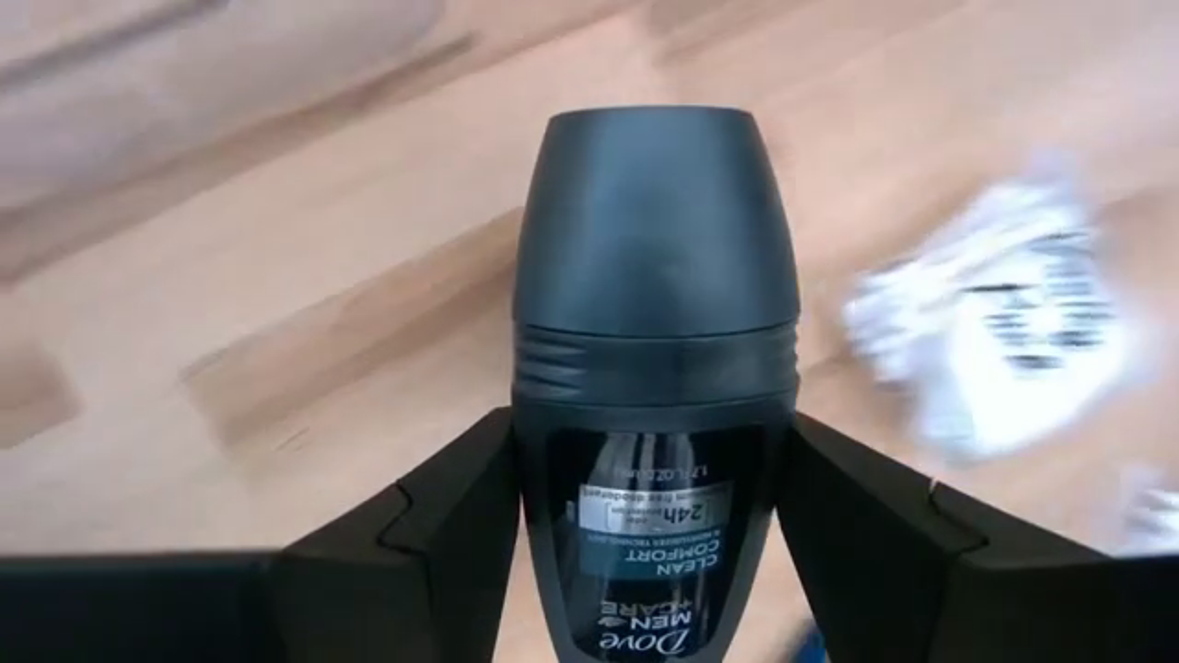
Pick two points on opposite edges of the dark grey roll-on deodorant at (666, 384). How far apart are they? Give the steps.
True size ≈ 4.5 cm
Edges: (513, 384), (796, 384)
Size in pixels = 796 - 513 = 283 px
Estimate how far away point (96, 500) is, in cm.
18.1
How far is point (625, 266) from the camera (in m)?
0.082
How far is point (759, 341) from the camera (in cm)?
8.7
